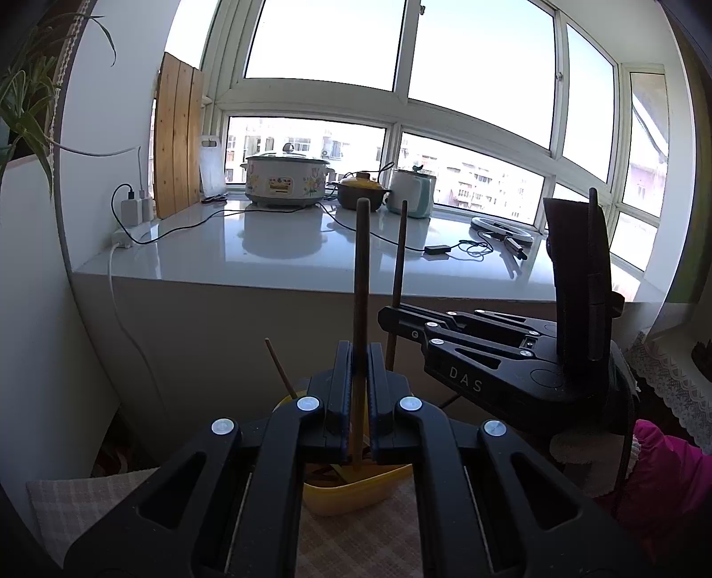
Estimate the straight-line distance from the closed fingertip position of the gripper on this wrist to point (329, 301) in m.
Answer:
0.229

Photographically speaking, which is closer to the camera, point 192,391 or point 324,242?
point 192,391

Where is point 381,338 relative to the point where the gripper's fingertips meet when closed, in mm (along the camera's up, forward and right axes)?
(-47, 262, 37)

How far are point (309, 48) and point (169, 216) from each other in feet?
2.619

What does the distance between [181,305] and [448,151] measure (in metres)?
1.123

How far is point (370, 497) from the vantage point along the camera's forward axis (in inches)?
8.61

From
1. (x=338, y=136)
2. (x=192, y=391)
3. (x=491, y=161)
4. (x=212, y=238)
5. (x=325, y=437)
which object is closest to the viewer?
(x=325, y=437)

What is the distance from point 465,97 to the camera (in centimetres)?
92.7

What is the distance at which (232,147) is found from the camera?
0.911m

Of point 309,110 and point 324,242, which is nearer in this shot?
point 324,242

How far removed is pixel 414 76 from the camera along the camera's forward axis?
86.6cm

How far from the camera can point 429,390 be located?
45.9 cm

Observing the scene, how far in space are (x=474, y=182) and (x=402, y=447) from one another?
1278 mm

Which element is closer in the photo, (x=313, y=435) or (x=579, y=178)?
(x=313, y=435)

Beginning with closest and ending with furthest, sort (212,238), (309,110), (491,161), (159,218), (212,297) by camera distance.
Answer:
1. (212,297)
2. (212,238)
3. (159,218)
4. (309,110)
5. (491,161)

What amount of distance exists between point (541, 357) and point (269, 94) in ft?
3.538

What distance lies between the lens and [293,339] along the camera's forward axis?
0.371 meters

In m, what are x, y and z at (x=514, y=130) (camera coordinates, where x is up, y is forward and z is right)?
(0.725, 1.014, 0.760)

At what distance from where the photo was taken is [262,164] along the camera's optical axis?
0.693 meters

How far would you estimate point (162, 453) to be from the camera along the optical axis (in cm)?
47.1

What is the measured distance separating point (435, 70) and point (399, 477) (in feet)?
4.191

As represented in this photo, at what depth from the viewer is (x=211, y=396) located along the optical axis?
0.398 metres

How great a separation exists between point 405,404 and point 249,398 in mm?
414

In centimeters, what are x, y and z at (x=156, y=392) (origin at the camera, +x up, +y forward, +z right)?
(-20.6, 38.0, -37.2)

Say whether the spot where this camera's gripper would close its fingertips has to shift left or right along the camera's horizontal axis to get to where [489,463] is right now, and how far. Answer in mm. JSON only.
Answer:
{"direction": "right", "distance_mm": 34}

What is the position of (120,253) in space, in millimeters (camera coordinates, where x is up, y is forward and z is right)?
(50, 357, -424)

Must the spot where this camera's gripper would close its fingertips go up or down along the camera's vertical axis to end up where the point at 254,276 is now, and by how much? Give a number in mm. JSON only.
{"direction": "up", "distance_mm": 42}
